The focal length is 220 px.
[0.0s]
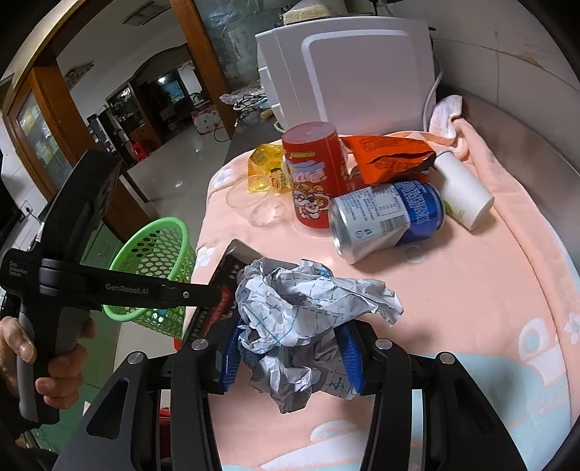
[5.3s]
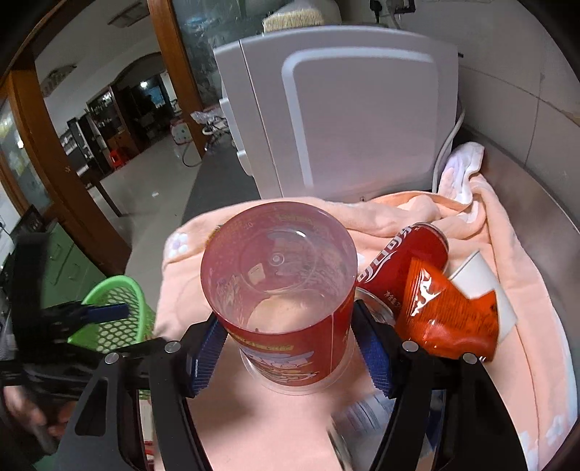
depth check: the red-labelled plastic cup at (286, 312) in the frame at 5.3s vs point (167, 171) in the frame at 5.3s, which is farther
point (167, 171) in the frame at 5.3s

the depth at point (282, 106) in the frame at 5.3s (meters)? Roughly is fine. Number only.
0.19

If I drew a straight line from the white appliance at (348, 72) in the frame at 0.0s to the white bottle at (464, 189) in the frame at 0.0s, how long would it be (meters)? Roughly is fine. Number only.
0.24

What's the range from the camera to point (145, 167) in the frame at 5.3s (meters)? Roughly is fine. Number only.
3.12

